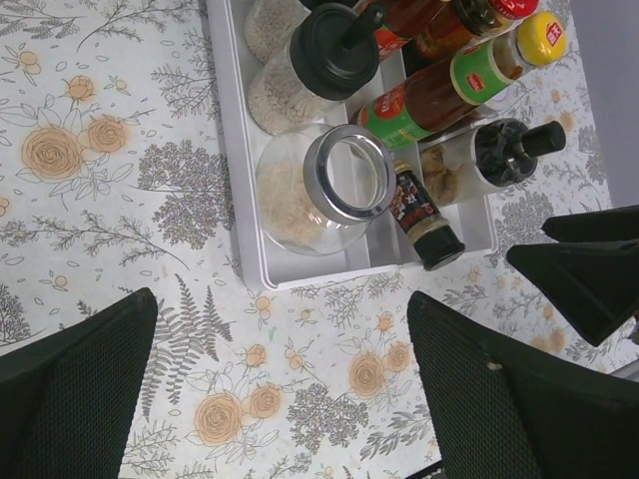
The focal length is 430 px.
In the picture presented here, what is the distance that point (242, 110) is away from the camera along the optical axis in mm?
333

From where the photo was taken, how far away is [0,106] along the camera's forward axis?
0.28 m

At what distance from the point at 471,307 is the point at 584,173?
0.31 metres

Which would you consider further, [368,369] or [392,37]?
[368,369]

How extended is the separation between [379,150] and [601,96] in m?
0.57

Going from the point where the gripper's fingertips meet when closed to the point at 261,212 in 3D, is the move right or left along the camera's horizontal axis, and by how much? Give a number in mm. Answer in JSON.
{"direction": "left", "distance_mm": 35}

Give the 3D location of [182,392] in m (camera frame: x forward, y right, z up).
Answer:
(0.323, -0.107, -0.119)

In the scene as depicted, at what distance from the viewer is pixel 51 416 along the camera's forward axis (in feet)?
0.26

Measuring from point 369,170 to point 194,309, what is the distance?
17.4 centimetres

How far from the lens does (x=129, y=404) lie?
118 mm

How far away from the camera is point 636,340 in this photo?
26.8cm

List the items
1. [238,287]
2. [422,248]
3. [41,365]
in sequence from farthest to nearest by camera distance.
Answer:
[422,248], [238,287], [41,365]

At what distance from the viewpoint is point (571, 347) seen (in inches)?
22.79

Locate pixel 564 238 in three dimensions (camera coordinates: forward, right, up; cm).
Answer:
(34.4, 18.9, 0.1)

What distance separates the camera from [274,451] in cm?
35.5

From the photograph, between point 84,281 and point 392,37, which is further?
point 392,37

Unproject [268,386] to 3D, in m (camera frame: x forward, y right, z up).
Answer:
(0.360, -0.044, -0.125)

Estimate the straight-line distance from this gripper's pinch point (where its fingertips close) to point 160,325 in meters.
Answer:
0.21

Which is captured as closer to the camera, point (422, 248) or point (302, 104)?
point (302, 104)

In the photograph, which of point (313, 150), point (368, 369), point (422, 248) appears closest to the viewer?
point (313, 150)

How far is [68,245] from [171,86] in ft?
0.50

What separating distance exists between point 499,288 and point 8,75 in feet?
1.72

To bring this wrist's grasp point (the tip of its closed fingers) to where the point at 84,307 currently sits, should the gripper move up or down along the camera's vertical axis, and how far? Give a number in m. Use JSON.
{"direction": "down", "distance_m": 0.029}

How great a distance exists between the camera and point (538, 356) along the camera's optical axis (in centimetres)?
9.3

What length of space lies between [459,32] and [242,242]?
0.28m

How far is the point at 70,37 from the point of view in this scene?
0.31 meters

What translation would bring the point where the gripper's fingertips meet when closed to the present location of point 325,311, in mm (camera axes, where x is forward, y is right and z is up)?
(249, 18, -46)
